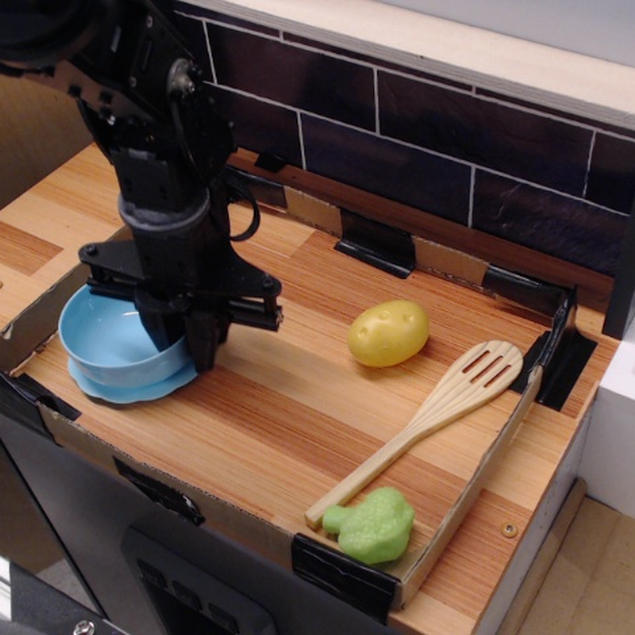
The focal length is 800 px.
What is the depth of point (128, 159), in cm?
33.2
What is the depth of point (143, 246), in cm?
37.1
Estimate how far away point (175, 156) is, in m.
0.329
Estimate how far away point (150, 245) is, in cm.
36.9
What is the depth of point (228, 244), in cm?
40.8
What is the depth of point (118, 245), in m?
0.403
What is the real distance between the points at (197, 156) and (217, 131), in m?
0.020
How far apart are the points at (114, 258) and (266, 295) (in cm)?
7.9
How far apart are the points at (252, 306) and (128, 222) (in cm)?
7.9
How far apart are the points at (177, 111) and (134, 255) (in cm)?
11.5
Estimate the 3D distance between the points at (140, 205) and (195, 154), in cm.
4.1
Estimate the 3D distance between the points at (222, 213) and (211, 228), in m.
0.016
